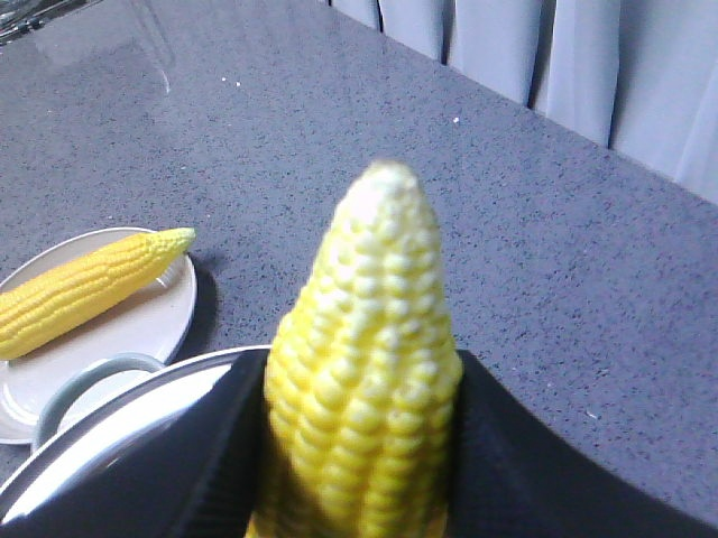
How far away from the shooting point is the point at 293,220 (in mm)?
511

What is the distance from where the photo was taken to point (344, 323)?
91mm

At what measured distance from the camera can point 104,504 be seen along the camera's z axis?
2.48 inches

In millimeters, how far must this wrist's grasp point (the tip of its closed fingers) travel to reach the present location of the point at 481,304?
307

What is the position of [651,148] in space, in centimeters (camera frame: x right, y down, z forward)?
(23.1, -8.3, 44.5)

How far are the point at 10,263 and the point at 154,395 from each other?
385mm

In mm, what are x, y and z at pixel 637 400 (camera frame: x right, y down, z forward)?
(171, 91, 346)

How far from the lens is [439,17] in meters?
0.58

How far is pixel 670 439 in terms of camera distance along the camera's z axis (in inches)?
12.91

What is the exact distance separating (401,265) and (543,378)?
0.31 meters

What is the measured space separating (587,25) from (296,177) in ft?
0.94

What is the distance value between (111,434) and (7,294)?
9.30 inches

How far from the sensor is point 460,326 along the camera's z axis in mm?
404

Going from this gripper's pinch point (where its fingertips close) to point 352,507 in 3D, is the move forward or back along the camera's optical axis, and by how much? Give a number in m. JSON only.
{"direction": "back", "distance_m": 0.026}

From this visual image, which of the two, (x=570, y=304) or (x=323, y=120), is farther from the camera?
(x=323, y=120)

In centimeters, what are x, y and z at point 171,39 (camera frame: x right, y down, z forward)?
(-27.7, -31.3, 81.8)

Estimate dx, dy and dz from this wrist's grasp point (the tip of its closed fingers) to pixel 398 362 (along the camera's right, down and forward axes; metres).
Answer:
(0.006, -0.012, -0.029)

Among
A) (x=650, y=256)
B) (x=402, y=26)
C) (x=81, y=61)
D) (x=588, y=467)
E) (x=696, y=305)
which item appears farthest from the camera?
(x=81, y=61)

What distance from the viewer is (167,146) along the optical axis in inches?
24.88

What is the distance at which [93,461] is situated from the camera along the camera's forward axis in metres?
0.24

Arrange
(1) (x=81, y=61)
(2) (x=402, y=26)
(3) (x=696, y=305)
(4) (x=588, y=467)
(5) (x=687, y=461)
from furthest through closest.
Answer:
(1) (x=81, y=61)
(2) (x=402, y=26)
(3) (x=696, y=305)
(5) (x=687, y=461)
(4) (x=588, y=467)

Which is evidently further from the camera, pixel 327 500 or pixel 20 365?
pixel 20 365

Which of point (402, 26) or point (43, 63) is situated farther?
point (43, 63)

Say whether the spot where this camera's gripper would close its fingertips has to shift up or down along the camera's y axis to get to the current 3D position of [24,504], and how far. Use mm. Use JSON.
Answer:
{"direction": "down", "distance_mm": 76}

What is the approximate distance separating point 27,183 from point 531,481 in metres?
0.70

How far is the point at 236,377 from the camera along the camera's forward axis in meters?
0.10

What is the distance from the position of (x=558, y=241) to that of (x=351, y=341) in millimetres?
385
